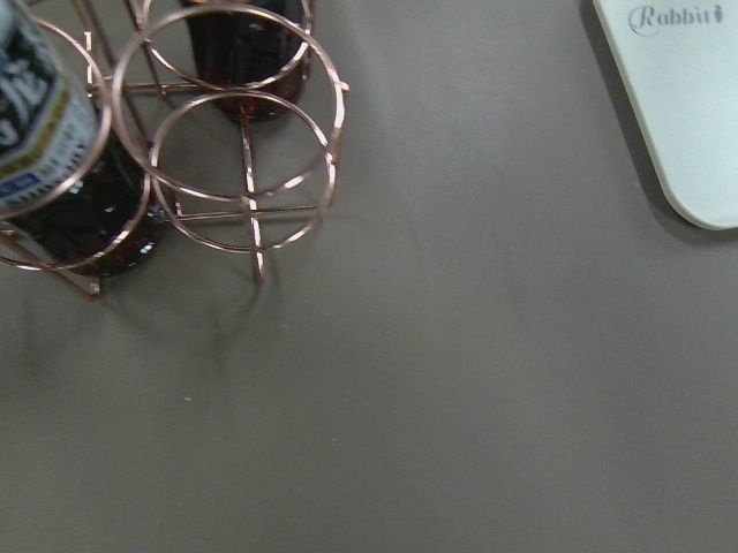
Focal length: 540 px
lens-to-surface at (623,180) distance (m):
0.36
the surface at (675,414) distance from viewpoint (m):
0.32
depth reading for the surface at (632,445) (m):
0.31
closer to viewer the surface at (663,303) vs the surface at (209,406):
surface at (209,406)
